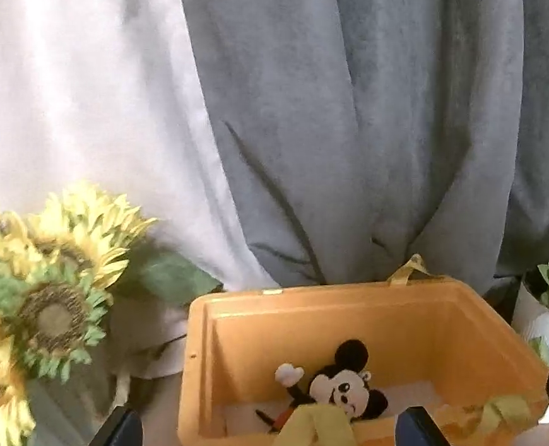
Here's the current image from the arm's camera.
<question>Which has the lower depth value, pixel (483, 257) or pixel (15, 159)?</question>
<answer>That would be pixel (15, 159).</answer>
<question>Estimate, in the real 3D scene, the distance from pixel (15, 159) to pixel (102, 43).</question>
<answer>The distance is about 14 centimeters.</answer>
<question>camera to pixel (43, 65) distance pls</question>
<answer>31 centimeters or so.</answer>
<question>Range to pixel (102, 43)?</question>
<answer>I'd estimate 30 centimeters.</answer>
